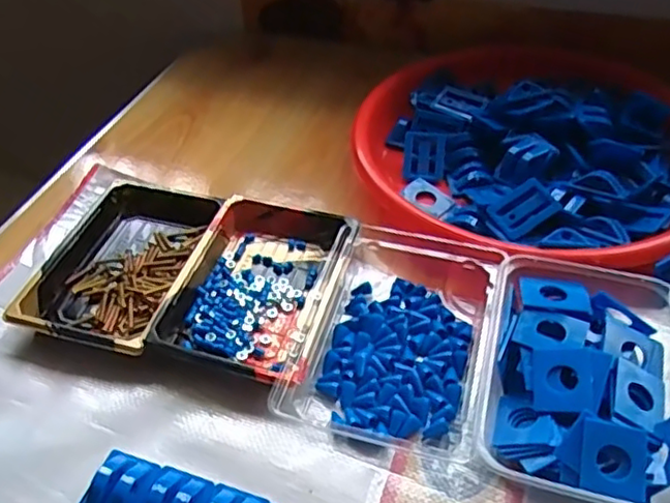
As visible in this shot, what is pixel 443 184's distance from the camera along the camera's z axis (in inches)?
22.87

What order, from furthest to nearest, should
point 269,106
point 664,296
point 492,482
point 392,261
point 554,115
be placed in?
1. point 269,106
2. point 554,115
3. point 392,261
4. point 664,296
5. point 492,482

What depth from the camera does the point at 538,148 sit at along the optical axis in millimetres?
551

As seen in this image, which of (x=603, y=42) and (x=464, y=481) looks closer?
(x=464, y=481)

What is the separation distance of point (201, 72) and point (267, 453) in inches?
19.85

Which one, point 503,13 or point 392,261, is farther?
point 503,13

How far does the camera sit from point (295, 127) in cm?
65.9

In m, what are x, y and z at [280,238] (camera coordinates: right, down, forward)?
(-0.044, -0.010, 0.535)

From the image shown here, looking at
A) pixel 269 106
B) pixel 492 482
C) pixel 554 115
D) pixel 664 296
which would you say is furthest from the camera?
pixel 269 106

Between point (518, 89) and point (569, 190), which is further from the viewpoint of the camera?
point (518, 89)

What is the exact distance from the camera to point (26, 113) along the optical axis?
3.672ft

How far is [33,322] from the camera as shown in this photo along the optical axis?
0.452m

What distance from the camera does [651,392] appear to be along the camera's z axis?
400mm

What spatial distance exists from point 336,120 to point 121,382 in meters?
0.342

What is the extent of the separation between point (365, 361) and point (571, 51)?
0.497 m

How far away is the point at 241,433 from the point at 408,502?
108mm

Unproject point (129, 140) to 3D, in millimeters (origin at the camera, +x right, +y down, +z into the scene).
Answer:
(-206, -112, 654)

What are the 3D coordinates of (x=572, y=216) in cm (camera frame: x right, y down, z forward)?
(17.7, -2.6, 50.9)

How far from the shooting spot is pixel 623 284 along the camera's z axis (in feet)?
1.503

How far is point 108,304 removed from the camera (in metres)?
0.477

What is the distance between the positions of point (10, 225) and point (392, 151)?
340 millimetres

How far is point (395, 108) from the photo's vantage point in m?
0.639

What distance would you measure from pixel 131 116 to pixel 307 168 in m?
0.206
